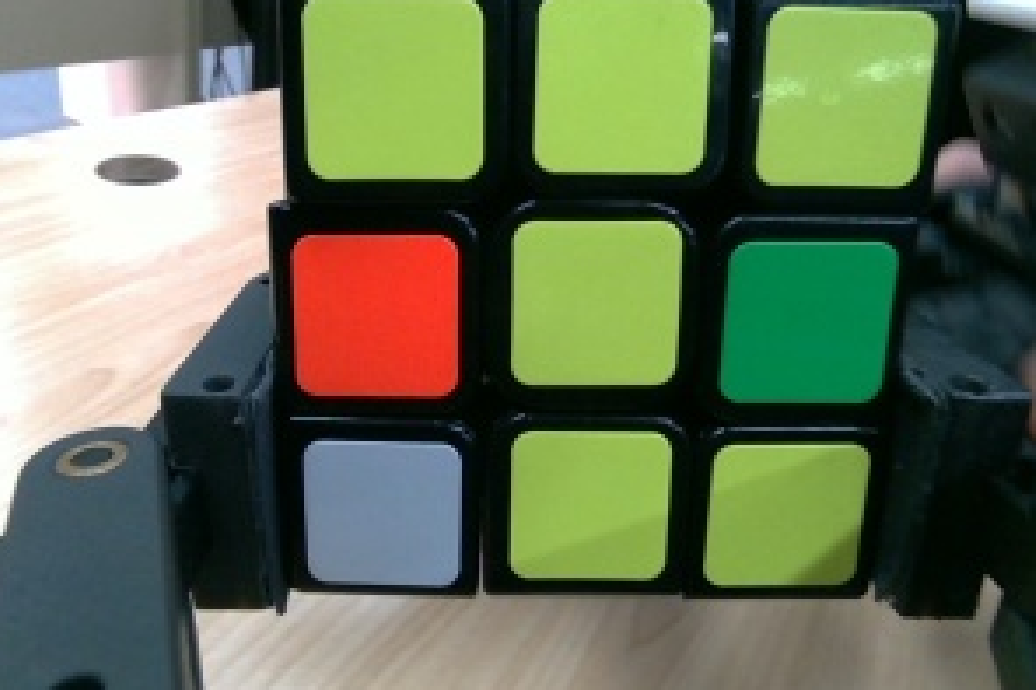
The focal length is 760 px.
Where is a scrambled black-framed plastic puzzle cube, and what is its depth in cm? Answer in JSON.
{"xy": [603, 204], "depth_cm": 7.3}
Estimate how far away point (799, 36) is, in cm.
6.9
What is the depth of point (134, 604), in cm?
5.3
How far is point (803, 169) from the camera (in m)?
0.07
